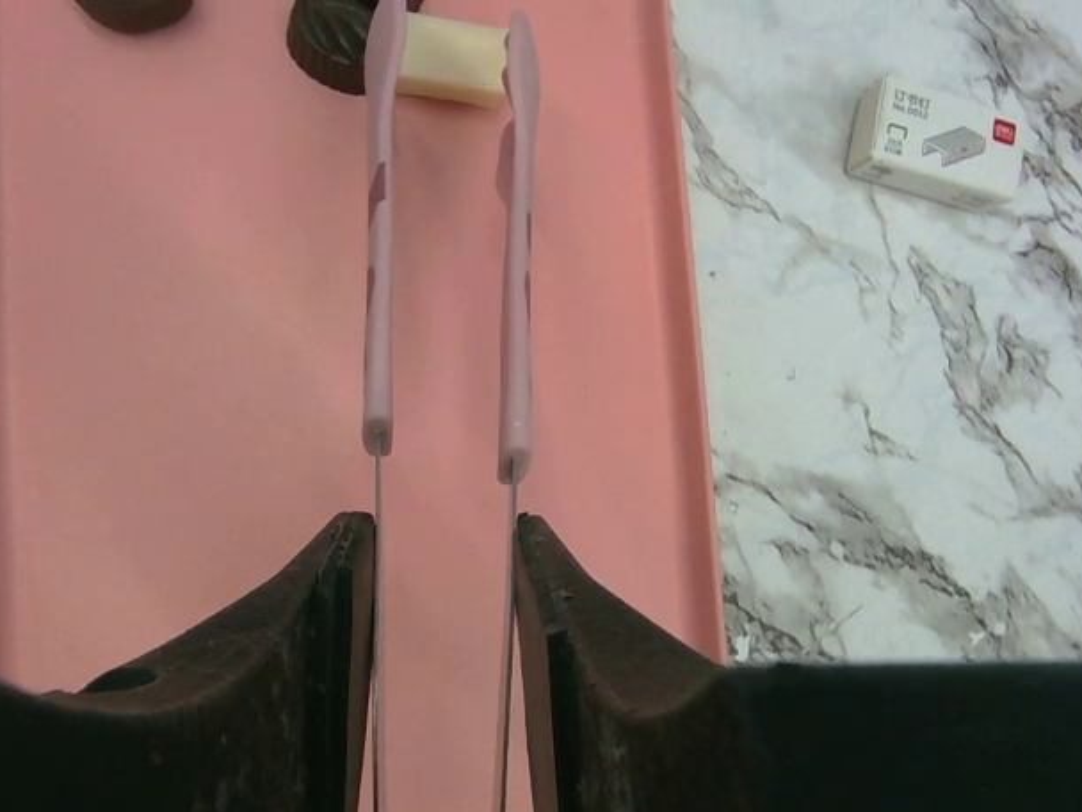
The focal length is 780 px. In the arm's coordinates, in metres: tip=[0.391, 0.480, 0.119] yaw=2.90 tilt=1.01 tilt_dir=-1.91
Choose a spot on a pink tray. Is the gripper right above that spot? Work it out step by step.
Pink tray: pixel (161, 196)
Where the gripper would land: (414, 531)
Gap right in the image ≈ -0.079 m
Gap up in the image ≈ 0.103 m
Image right, in the arm's axes = (cos(yaw), sin(yaw)) = (cos(2.90), sin(2.90)) = (-0.971, 0.239)
Image up, in the arm's axes = (-sin(yaw), cos(yaw)) = (-0.239, -0.971)
Move = gap right * image right + gap up * image up = -0.079 * (-0.971, 0.239) + 0.103 * (-0.239, -0.971) = (0.052, -0.119) m
Goal = tip + move = (0.391, 0.480) + (0.052, -0.119) = (0.443, 0.361) m
Length of the move = sqrt(0.052^2 + (-0.119)^2) = 0.130 m
Lined up (within 0.02 m)? 0.130 >= 0.02, so no
